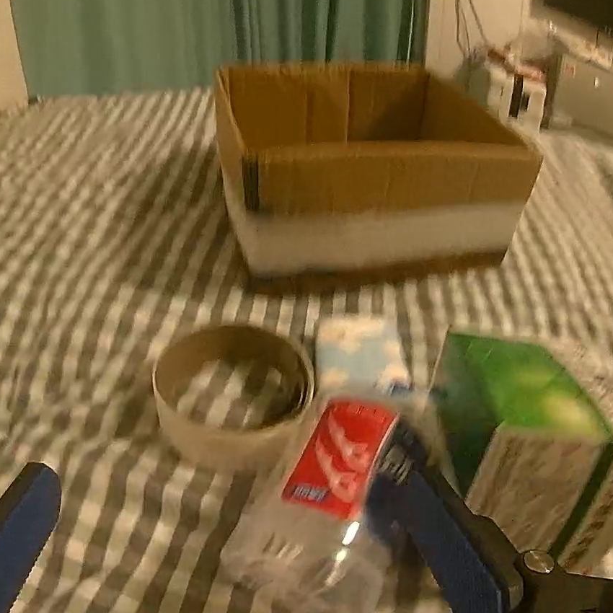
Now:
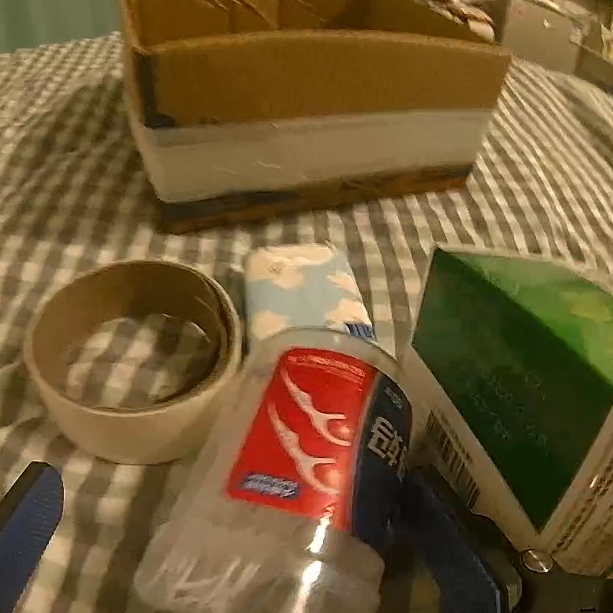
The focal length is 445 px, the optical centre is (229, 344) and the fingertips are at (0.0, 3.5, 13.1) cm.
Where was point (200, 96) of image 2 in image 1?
[290, 195]
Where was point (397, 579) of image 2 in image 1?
[412, 568]
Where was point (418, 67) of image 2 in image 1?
[462, 173]
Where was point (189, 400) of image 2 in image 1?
[272, 430]
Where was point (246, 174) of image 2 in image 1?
[320, 257]
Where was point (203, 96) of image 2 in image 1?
[292, 195]
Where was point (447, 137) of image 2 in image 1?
[485, 226]
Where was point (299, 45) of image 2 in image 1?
[368, 159]
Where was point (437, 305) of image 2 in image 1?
[445, 373]
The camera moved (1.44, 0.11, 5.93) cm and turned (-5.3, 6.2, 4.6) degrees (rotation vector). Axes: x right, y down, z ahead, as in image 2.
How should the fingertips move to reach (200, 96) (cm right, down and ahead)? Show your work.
Same point in image 1: (290, 195)
Lens distortion: too large to triangulate
Depth ≈ 17.3 cm
Right of the camera ≈ -1.3 cm
Down from the camera ≈ -10.8 cm
From the fingertips = (right, down, depth) - fingertips = (-1.3, -10.8, 17.3) - (0.0, 3.5, 13.1) = (-1.3, -14.3, 4.2) cm
Between the fingers? no
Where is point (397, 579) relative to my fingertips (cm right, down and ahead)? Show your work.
Same point in image 1: (412, 568)
Lens distortion: large, but it mostly cancels out here
Without the rotation = (412, 568) rotated by (5.3, -6.2, -4.6) degrees = (366, 499)
Disparity in y = 499 - 579 = -80 px
Pixels from centre = 499 - 344 = 155 px
Depth = (focal length · move down - pixels from centre · move ahead) / disparity = (445 · 0.11 - 155 · 5.93) / (-80) = (48.95 - 919.15) / (-80) = -870.2 / (-80) = 10.9 cm
Right of the camera ≈ 4.8 cm
Down from the camera ≈ 6.8 cm
From the fingertips = (right, down, depth) - fingertips = (4.8, 6.8, 10.9) - (0.0, 3.5, 13.1) = (4.8, 3.3, -2.2) cm
Between the fingers? no
